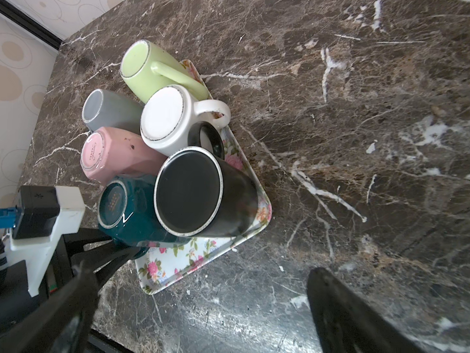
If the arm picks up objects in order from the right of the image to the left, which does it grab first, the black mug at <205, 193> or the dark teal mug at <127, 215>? The black mug
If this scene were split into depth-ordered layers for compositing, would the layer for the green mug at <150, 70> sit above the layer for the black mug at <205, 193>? No
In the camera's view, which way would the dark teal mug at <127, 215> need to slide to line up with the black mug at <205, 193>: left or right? Right
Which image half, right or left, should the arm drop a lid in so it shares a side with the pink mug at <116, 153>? Left
